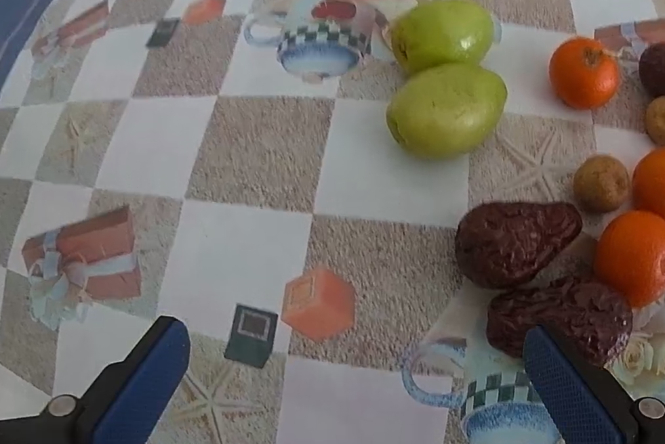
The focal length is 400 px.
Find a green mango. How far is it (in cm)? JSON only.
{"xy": [443, 114], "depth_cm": 14.4}
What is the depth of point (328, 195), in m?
0.172
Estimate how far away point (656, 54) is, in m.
0.152
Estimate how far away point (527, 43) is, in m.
0.190
